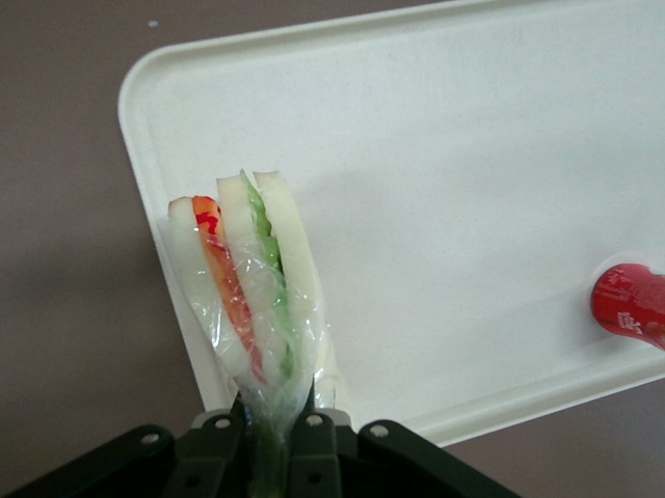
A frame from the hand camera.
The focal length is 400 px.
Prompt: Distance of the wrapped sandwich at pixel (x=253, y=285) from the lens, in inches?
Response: 5.2 inches.

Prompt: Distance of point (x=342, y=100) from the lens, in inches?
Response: 9.2 inches.

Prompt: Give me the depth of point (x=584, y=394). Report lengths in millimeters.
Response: 296 millimeters.

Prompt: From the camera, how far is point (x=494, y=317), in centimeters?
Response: 27.3 centimeters.

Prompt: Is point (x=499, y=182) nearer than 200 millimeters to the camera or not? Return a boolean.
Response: False

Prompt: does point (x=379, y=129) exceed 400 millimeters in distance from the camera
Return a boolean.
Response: False

